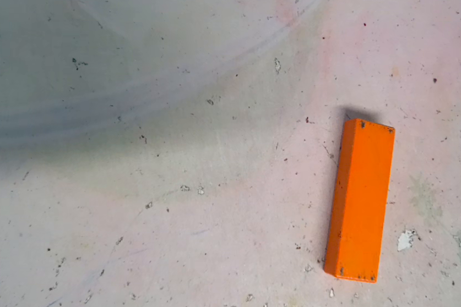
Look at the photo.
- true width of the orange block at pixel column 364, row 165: 3 cm.
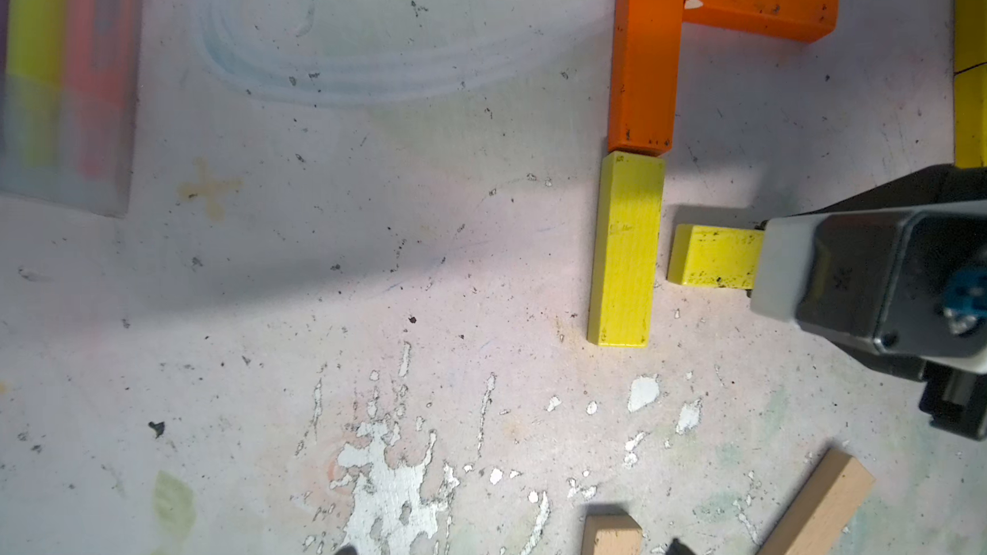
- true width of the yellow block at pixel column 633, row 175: 3 cm.
